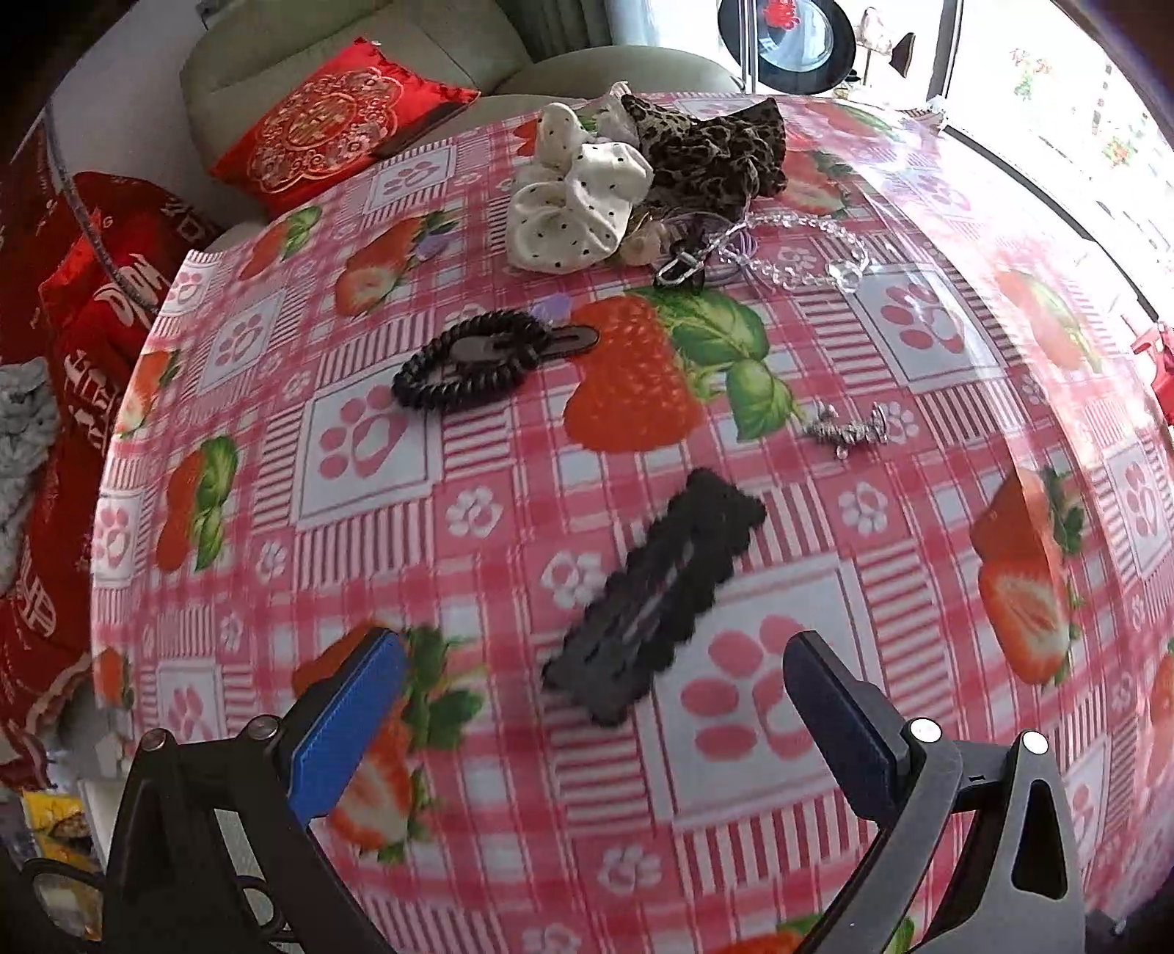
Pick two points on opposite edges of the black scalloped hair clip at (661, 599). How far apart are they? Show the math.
Real span ≈ 2.7 cm
Edges: (619, 569), (695, 624)
Span in pixels = √((695 − 619)² + (624 − 569)²) = 94 px
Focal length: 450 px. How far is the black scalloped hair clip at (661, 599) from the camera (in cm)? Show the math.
Distance from the camera = focal length × real span ÷ span in pixels = 450 × 2.7 ÷ 94 = 12.9 cm
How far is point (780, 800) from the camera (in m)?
0.102
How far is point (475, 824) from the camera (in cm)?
11.1
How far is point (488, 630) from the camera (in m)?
0.134
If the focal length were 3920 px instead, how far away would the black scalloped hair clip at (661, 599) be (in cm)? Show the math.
Distance from the camera = focal length × real span ÷ span in pixels = 3920 × 2.7 ÷ 94 = 112.6 cm
